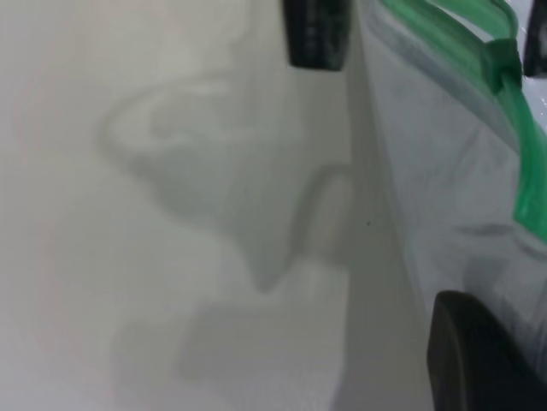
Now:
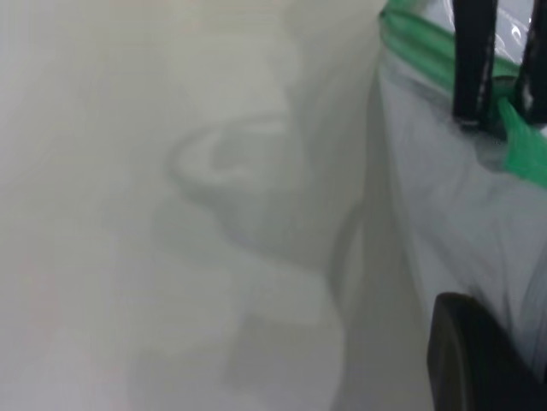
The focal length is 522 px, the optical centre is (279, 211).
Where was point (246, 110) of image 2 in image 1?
[180, 71]
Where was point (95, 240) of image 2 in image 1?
[19, 233]
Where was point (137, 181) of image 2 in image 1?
[62, 163]
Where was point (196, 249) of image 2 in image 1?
[133, 234]
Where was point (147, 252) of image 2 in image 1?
[78, 242]
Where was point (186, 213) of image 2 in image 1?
[120, 194]
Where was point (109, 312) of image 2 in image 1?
[41, 314]
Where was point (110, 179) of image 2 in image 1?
[31, 162]
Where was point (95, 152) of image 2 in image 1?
[12, 133]
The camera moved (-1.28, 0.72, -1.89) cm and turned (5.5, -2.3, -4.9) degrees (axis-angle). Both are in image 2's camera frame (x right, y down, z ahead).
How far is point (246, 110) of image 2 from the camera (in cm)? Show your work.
Match in image 1: (180, 71)
Lens distortion: small
Without the rotation = (180, 71) rotated by (-5.5, 2.3, 4.9) degrees = (213, 117)
Disparity in x = 213 - 246 = -33 px
Pixels from centre = 213 - 279 = -66 px
Depth = (focal length * move right - pixels from centre * move ahead) / disparity = (522 * (-1.28) - (-66) * (-1.89)) / (-33) = (-668.16 - 124.74) / (-33) = -792.9 / (-33) = 24.0 cm
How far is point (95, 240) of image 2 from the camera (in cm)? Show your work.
Match in image 1: (19, 233)
Lens distortion: small
Without the rotation = (19, 233) rotated by (-5.5, 2.3, 4.9) degrees = (40, 261)
Disparity in x = 40 - 95 = -55 px
Pixels from centre = 40 - 279 = -239 px
Depth = (focal length * move right - pixels from centre * move ahead) / disparity = (522 * (-1.28) - (-239) * (-1.89)) / (-55) = (-668.16 - 451.71) / (-55) = -1119.87 / (-55) = 20.4 cm
